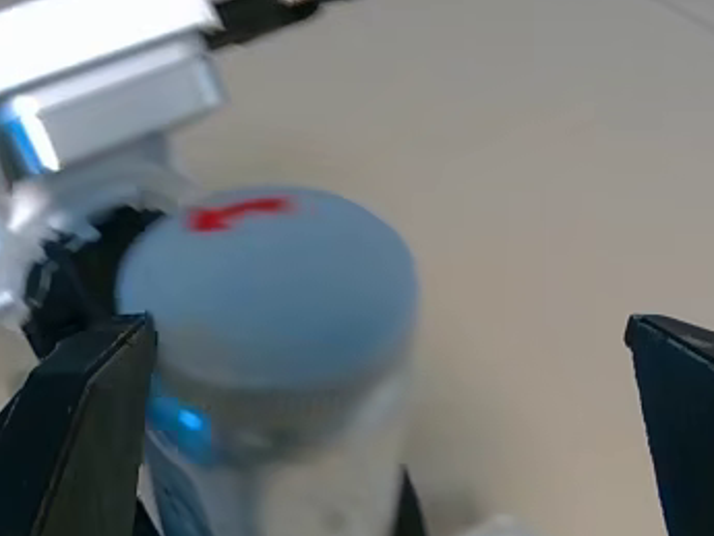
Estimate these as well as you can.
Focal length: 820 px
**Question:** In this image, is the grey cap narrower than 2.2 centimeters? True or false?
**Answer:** False

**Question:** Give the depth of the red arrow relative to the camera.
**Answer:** ~16 centimeters

